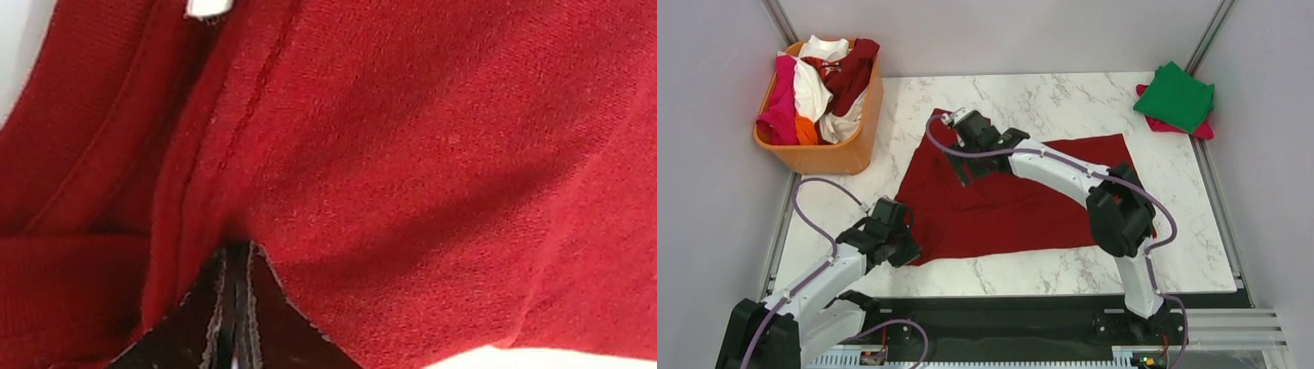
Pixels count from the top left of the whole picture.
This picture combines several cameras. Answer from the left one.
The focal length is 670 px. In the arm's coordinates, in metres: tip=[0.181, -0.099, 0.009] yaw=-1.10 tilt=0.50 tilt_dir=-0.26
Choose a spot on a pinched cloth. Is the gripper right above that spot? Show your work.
Pinched cloth: pixel (455, 75)
Spot straight below the gripper: (230, 256)
Error right in the image ≈ 0.048 m
Error up in the image ≈ 0.039 m
Image right, in the arm's axes = (cos(yaw), sin(yaw)) = (cos(-1.10), sin(-1.10)) = (0.454, -0.891)
Image up, in the arm's axes = (-sin(yaw), cos(yaw)) = (0.891, 0.454)
Move = error right × image right + error up × image up = 0.048 × (0.454, -0.891) + 0.039 × (0.891, 0.454) = (0.057, -0.025) m
New position = tip + move = (0.181, -0.099) + (0.057, -0.025) = (0.238, -0.124) m
Length of the move = √(0.057² + (-0.025)²) = 0.062 m
Lined up (within 0.02 m)? 0.062 ≥ 0.02, so no
